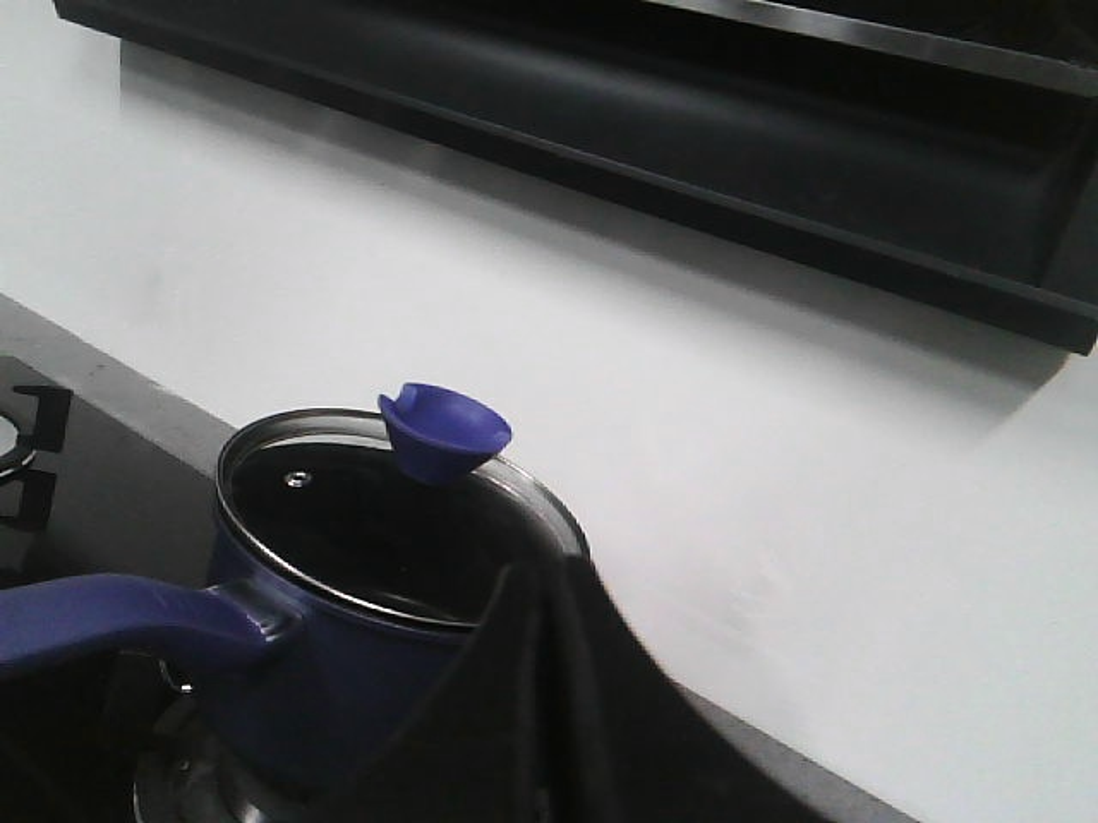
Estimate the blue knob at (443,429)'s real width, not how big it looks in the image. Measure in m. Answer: 0.048 meters
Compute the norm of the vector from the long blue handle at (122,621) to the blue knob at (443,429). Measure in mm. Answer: 169 millimeters
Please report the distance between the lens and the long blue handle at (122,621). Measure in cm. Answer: 24.7 centimeters
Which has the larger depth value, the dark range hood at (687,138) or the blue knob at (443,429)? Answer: The dark range hood
